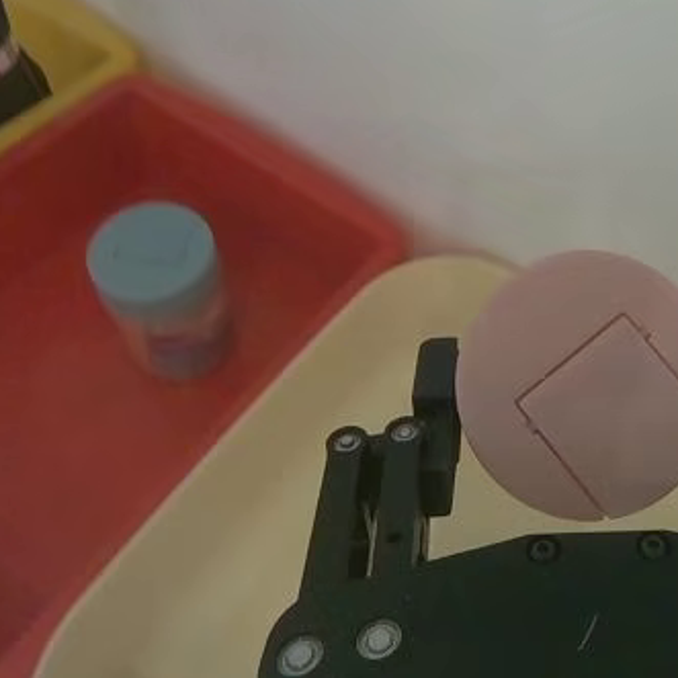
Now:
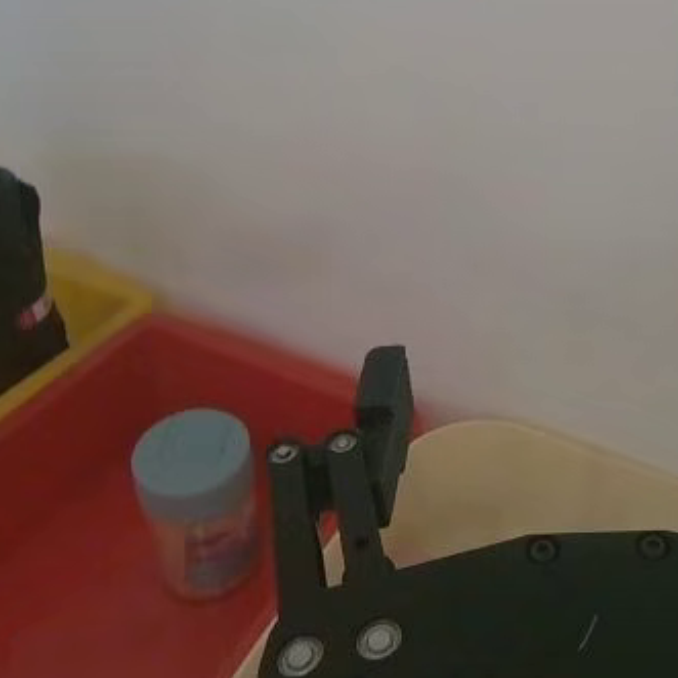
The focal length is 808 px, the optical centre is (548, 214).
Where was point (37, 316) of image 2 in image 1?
[0, 66]
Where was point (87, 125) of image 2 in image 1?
out of view
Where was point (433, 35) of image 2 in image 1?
out of view
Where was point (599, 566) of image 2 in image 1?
on the gripper
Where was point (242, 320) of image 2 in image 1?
[233, 94]
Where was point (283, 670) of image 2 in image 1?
on the gripper
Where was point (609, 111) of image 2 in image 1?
out of view
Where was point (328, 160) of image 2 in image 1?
out of view
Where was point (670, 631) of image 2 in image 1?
on the gripper
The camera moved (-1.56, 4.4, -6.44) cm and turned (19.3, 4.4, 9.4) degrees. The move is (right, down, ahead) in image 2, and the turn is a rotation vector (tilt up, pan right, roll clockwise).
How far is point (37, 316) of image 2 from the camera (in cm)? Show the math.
Match in image 1: (0, 66)
Lens distortion: too large to triangulate
Estimated depth ≈ 40.2 cm
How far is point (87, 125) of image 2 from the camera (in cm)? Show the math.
Match in image 1: out of view, so can't triangulate
Estimated depth ≈ 43.5 cm
